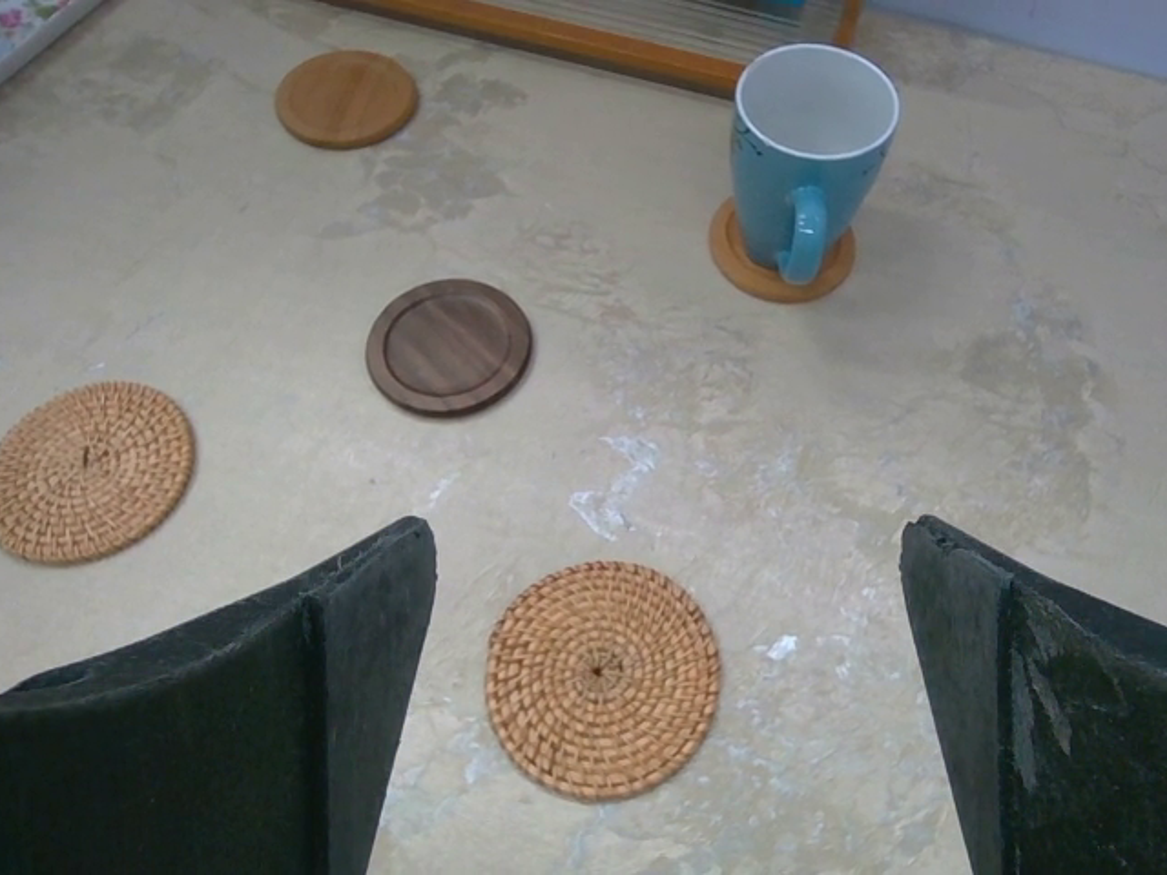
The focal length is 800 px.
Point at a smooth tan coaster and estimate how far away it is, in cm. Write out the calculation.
Location: (347, 95)
Edge pixels: (276, 100), (418, 100)
Size in the image = 418 - 276 = 142 px
Real size ≈ 9.2 cm
Distance from the camera = focal length · real size / size in the image = 800 · 9.2 / 142 = 51.8 cm
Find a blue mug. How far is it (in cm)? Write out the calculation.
Location: (814, 123)
Edge pixels: (749, 256), (843, 49)
Size in the image = √((843 - 749)² + (256 - 49)²) = 227 px
Real size ≈ 11.6 cm
Distance from the camera = focal length · real size / size in the image = 800 · 11.6 / 227 = 40.9 cm
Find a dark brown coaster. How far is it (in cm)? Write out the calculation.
Location: (449, 345)
Edge pixels: (367, 347), (531, 347)
Size in the image = 531 - 367 = 164 px
Real size ≈ 9.0 cm
Distance from the camera = focal length · real size / size in the image = 800 · 9.0 / 164 = 43.9 cm
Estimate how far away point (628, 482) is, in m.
0.410
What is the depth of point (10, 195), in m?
0.476
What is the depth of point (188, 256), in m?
0.463
